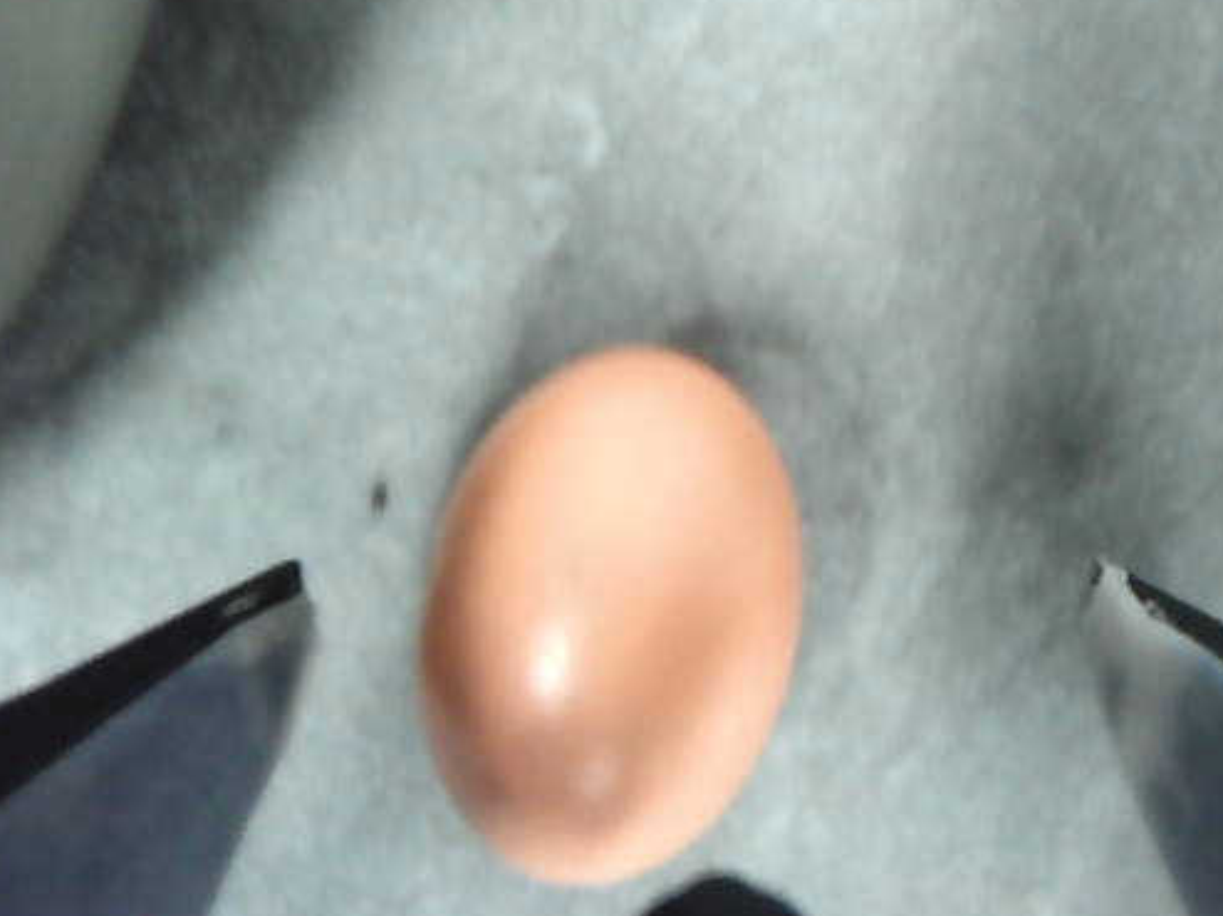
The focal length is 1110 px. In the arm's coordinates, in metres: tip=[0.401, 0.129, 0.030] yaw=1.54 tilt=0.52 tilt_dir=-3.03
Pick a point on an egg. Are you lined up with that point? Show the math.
Egg: pixel (610, 637)
Where the gripper would land: (701, 590)
Gap right in the image ≈ -0.008 m
Gap up in the image ≈ -0.004 m
Image right, in the arm's axes = (cos(yaw), sin(yaw)) = (cos(1.54), sin(1.54)) = (0.031, 1.000)
Image up, in the arm's axes = (-sin(yaw), cos(yaw)) = (-1.000, 0.031)
Move = gap right × image right + gap up × image up = -0.008 × (0.031, 1.000) + (-0.004) × (-1.000, 0.031) = (0.004, -0.008) m
New position = tip + move = (0.401, 0.129) + (0.004, -0.008) = (0.405, 0.121) m
Distance to move = √(0.004² + (-0.008)²) = 0.009 m
Lined up (within 0.02 m)? 0.009 < 0.02, so yes
